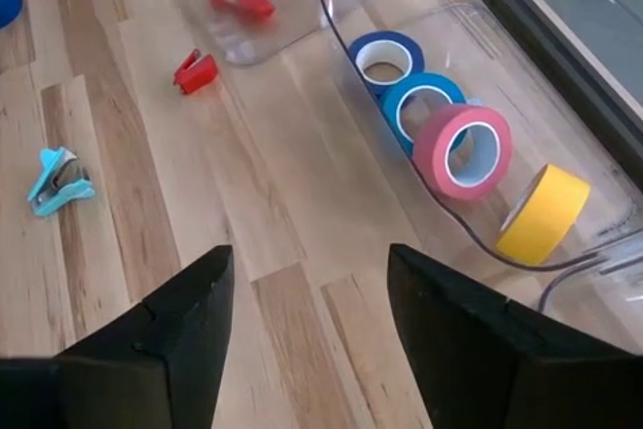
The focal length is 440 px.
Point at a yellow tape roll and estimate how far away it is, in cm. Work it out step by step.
Position in the image: (543, 215)
Edges: (514, 259), (571, 174)
Span in the image = sqrt((571 - 514)**2 + (259 - 174)**2) = 102 px
True span ~ 5.8 cm
Depth = focal length * true span / span in the image = 440 * 5.8 / 102 = 25.0 cm
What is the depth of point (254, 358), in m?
0.293
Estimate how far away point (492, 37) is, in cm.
37.0
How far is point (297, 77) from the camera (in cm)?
38.3
